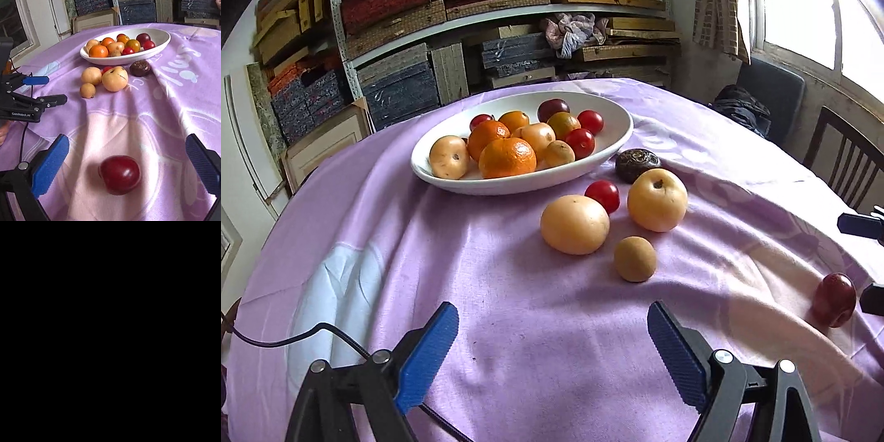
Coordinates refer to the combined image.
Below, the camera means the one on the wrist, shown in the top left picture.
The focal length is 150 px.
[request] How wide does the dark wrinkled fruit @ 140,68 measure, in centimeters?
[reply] 4 centimeters
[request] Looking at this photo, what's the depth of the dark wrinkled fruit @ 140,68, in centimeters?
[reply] 28 centimeters
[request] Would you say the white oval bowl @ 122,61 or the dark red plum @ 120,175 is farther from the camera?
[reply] the white oval bowl
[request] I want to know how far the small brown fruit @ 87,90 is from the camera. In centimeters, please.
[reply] 25 centimeters
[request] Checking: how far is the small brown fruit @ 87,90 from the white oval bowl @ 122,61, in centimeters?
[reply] 10 centimeters
